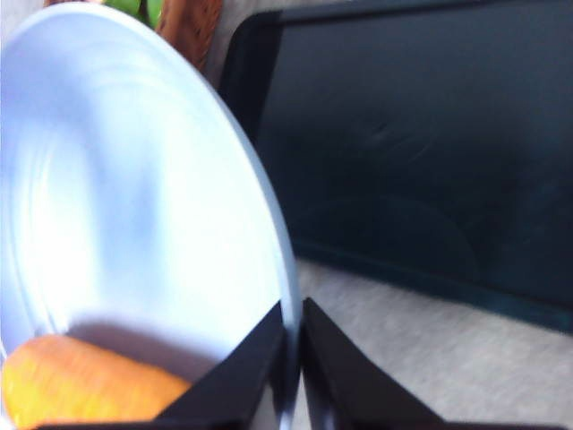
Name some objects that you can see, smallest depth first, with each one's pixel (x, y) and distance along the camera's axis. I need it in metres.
1. orange carrot: [54, 379]; 0.150 m
2. black tray: [426, 146]; 0.213 m
3. brown wicker basket: [188, 25]; 0.289 m

